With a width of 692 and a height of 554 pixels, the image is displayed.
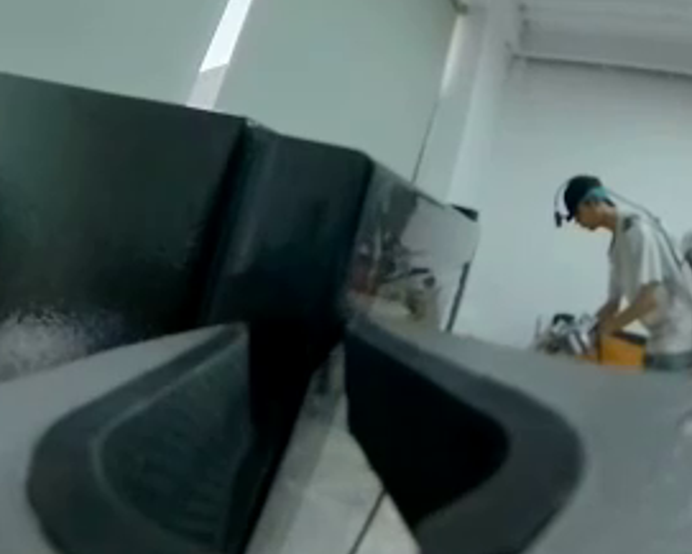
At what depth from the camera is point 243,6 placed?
34.41 inches

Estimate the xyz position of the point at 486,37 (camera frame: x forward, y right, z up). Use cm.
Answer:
(209.3, 95.9, 144.0)

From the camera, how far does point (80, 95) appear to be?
0.500 ft

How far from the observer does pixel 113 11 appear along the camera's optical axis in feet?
2.00

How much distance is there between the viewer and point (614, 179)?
2616mm

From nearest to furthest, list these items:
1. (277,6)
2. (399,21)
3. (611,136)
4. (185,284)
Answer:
1. (185,284)
2. (277,6)
3. (399,21)
4. (611,136)

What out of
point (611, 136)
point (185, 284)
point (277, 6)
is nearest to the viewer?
point (185, 284)

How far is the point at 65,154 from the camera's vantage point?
0.512ft

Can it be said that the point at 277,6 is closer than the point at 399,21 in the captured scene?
Yes

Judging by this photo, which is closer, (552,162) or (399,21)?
(399,21)

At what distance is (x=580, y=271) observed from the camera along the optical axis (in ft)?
9.11

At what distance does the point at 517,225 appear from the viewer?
292.7cm

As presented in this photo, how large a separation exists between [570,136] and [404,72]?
1.72 m

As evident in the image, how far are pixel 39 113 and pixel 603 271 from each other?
128.66 inches

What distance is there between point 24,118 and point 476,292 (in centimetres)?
313.5

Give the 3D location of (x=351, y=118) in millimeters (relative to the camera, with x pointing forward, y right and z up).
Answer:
(1508, 35, 645)

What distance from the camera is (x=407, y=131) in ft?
6.50

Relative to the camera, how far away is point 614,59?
2.34m

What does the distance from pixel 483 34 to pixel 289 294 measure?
2591 millimetres

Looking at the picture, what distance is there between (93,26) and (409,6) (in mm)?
1556

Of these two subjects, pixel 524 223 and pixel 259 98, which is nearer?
pixel 259 98

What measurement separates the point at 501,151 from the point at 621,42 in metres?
1.26

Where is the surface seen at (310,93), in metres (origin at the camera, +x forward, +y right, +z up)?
(1.245, -0.114, 0.639)
